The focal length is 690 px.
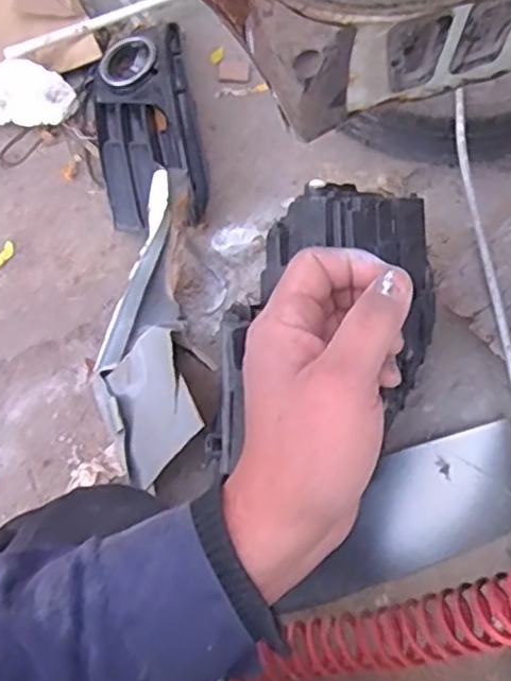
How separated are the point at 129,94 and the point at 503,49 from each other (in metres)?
0.763

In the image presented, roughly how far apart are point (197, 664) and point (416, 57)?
501 mm

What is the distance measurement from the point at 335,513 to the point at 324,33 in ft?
1.144

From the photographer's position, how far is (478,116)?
1.050m

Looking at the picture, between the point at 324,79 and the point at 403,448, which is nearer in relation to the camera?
the point at 324,79

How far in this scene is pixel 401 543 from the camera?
903 millimetres

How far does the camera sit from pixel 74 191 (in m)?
1.170

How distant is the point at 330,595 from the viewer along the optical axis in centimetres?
89.6

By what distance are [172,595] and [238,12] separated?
0.409 m

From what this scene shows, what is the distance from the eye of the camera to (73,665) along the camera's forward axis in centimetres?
32.0

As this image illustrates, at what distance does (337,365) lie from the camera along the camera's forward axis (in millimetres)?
304

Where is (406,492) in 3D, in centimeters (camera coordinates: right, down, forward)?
(19.4, 18.9, 92.1)

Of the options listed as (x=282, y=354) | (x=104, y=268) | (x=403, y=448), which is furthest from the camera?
(x=104, y=268)

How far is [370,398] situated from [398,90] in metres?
0.405

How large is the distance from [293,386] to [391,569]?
65.6 cm

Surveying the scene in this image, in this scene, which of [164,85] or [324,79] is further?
[164,85]

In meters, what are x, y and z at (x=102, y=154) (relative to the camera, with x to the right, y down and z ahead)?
(-0.261, -0.322, 1.140)

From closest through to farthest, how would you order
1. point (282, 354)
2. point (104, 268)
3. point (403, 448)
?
point (282, 354), point (403, 448), point (104, 268)

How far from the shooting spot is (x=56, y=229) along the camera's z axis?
44.76 inches

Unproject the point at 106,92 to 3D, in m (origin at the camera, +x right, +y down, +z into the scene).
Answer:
(-0.271, -0.456, 1.204)

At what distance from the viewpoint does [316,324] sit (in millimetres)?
339

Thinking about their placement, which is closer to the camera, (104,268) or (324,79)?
(324,79)

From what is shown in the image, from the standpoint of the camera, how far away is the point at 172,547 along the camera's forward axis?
12.69 inches
